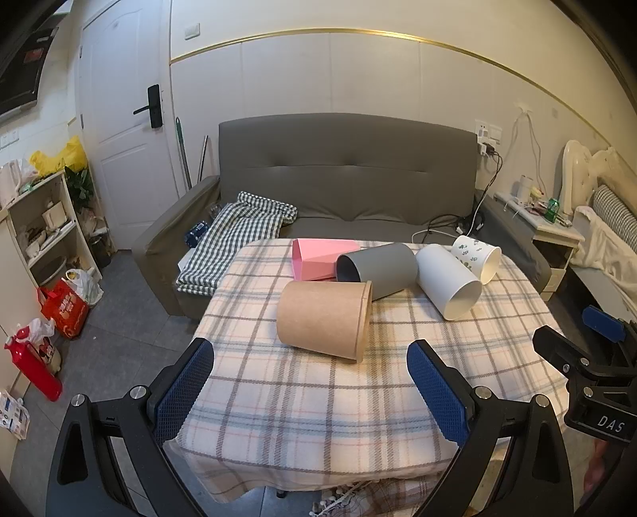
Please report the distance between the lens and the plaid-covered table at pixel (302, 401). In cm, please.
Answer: ~22cm
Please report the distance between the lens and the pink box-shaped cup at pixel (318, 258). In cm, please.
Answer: ~33cm
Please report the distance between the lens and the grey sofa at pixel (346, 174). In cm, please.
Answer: ~93cm
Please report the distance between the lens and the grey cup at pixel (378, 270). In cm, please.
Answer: ~30cm
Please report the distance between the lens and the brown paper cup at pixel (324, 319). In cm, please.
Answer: ~22cm
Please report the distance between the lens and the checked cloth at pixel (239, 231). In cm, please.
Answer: ~82cm
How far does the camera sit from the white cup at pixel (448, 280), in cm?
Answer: ~28cm
